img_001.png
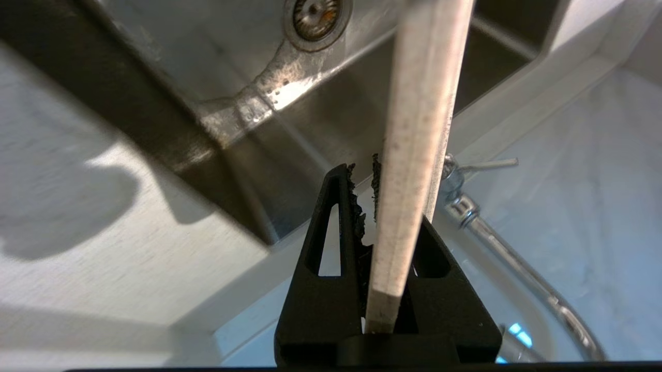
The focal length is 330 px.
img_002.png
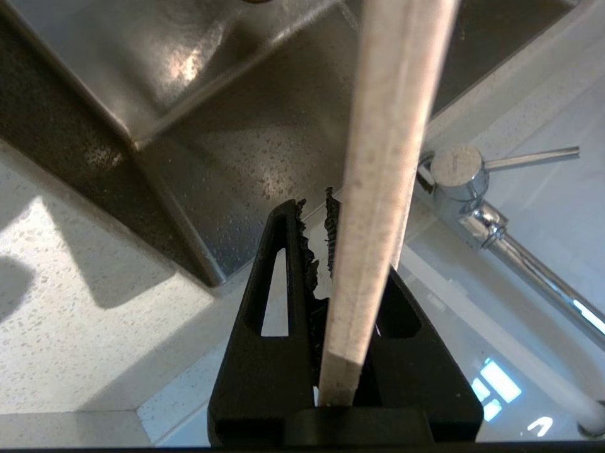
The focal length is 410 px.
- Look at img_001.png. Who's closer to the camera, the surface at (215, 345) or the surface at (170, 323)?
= surface at (170, 323)
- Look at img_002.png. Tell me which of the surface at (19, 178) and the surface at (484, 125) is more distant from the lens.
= surface at (484, 125)
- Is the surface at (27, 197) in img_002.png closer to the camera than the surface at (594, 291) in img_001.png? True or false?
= True
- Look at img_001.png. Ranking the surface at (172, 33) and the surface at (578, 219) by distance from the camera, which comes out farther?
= surface at (578, 219)
